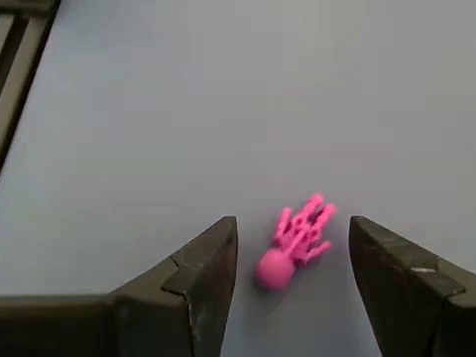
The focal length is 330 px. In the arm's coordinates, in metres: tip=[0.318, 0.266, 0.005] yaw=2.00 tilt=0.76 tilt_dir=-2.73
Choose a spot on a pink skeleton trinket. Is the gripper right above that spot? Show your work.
Pink skeleton trinket: pixel (298, 248)
Spot straight below the gripper: (297, 234)
Error right in the picture ≈ 0.000 m
Error up in the picture ≈ -0.004 m
Picture right, in the arm's axes = (cos(yaw), sin(yaw)) = (cos(2.00), sin(2.00)) = (-0.416, 0.909)
Picture up, in the arm's axes = (-sin(yaw), cos(yaw)) = (-0.909, -0.416)
Move = error right * picture right + error up * picture up = 0.000 * (-0.416, 0.909) + (-0.004) * (-0.909, -0.416) = (0.004, 0.002) m
Target = tip + move = (0.318, 0.266) + (0.004, 0.002) = (0.322, 0.268) m
Length of the move = sqrt(0.004^2 + 0.002^2) = 0.004 m
Lined up (within 0.02 m)? 0.004 < 0.02, so yes
